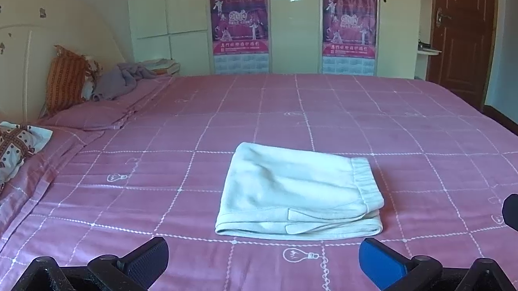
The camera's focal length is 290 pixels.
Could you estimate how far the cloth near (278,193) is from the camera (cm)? roughly 54.2 cm
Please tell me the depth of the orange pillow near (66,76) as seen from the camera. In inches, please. roughly 39.5 in
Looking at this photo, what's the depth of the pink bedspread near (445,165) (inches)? roughly 26.2 in
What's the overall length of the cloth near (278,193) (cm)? roughly 30.2 cm
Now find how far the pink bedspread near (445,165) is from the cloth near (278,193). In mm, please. roughly 475 mm
